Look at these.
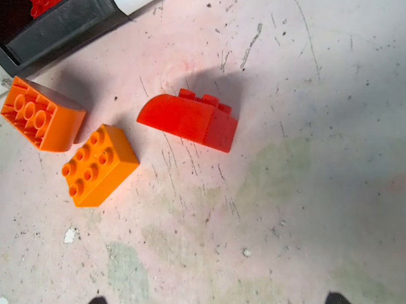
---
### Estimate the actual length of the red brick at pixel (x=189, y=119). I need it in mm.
53 mm

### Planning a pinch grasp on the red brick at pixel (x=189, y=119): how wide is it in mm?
22 mm

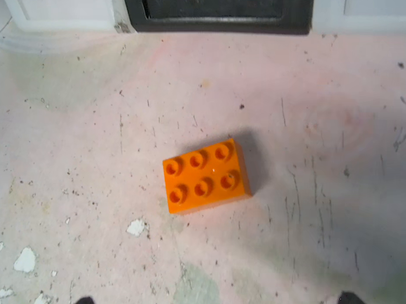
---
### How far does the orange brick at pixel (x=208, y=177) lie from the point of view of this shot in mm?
173 mm

